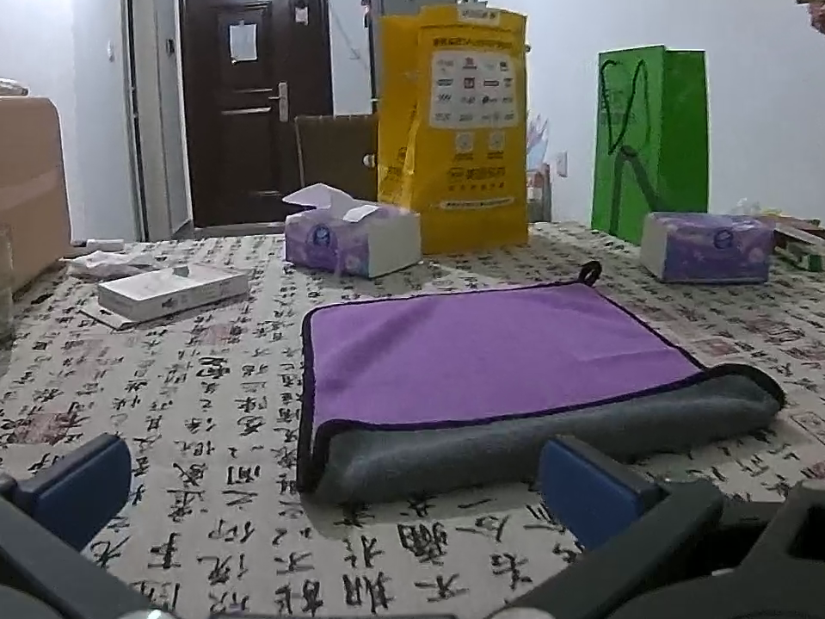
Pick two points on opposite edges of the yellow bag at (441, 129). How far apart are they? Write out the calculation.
Actual size ≈ 18.9 cm
Edge pixels: (378, 130), (524, 129)
Size in pixels = sqrt((524 - 378)^2 + (130 - 129)^2) = 146 px
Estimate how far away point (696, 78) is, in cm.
70.9
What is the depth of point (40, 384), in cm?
44.6
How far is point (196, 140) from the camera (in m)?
4.805
